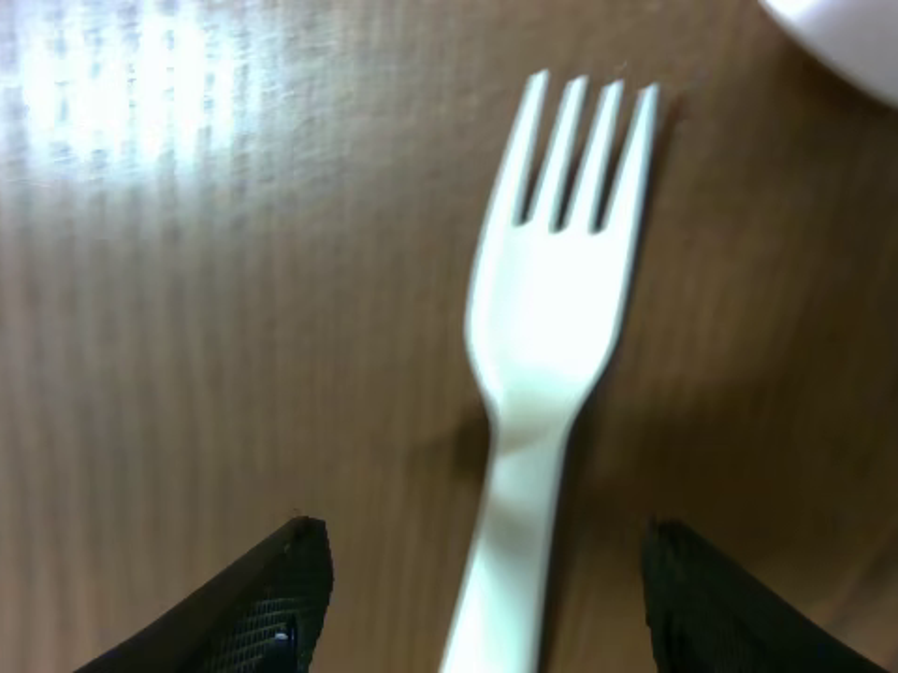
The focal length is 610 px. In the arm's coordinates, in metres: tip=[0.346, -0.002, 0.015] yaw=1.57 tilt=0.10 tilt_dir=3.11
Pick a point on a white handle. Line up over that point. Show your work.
White handle: at (500, 604)
Spot straight below the gripper: (472, 458)
Error right in the image ≈ 0.006 m
Error up in the image ≈ -0.036 m
Image right, in the arm's axes = (cos(yaw), sin(yaw)) = (cos(1.57), sin(1.57)) = (0.001, 1.000)
Image up, in the arm's axes = (-sin(yaw), cos(yaw)) = (-1.000, 0.001)
Move = error right × image right + error up × image up = 0.006 × (0.001, 1.000) + (-0.036) × (-1.000, 0.001) = (0.036, 0.006) m
Goal = tip + move = (0.346, -0.002) + (0.036, 0.006) = (0.382, 0.004) m
Length of the move = √(0.036² + 0.006²) = 0.036 m
Lined up before moving (within 0.02 m)? 0.036 ≥ 0.02, so no
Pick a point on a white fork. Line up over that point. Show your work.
White fork: at (550, 272)
Spot straight below the gripper: (472, 458)
Error right in the image ≈ 0.013 m
Error up in the image ≈ 0.038 m
Image right, in the arm's axes = (cos(yaw), sin(yaw)) = (cos(1.57), sin(1.57)) = (0.001, 1.000)
Image up, in the arm's axes = (-sin(yaw), cos(yaw)) = (-1.000, 0.001)
Move = error right × image right + error up × image up = 0.013 × (0.001, 1.000) + 0.038 × (-1.000, 0.001) = (-0.038, 0.013) m
Goal = tip + move = (0.346, -0.002) + (-0.038, 0.013) = (0.308, 0.011) m
Length of the move = √((-0.038)² + 0.013²) = 0.040 m
Lined up before moving (within 0.02 m)? 0.040 ≥ 0.02, so no
